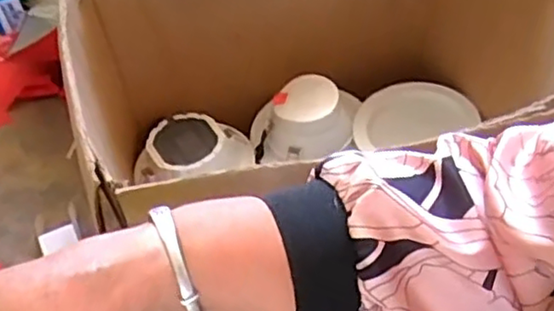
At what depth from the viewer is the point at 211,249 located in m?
0.294

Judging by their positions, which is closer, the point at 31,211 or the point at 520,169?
the point at 520,169

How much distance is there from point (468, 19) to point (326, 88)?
233mm

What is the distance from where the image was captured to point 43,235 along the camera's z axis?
3.242 ft

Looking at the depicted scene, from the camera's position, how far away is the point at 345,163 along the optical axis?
1.083 ft

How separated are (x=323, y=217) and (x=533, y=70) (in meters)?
0.810

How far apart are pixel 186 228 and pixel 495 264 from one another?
148mm

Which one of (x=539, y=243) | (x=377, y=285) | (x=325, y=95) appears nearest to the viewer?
(x=539, y=243)

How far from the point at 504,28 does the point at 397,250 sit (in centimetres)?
74.8

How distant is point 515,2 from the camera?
0.913 meters

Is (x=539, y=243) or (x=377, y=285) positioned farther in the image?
(x=377, y=285)

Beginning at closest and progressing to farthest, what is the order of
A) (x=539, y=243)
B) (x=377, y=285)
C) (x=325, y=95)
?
(x=539, y=243), (x=377, y=285), (x=325, y=95)

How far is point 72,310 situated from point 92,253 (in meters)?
0.028

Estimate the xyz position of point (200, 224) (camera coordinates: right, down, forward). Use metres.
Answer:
(-0.034, 0.032, 0.298)

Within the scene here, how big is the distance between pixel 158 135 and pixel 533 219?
0.758 metres

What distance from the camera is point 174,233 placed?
295mm

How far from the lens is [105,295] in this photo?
0.891 ft

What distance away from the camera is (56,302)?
0.869ft

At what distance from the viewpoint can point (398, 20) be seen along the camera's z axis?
1022 millimetres

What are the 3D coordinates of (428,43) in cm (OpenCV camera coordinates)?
(24.1, -17.8, 104.4)

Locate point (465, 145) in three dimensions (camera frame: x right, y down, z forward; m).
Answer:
(0.103, -0.005, 0.354)

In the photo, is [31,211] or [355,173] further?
[31,211]

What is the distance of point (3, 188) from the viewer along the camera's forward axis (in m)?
1.114
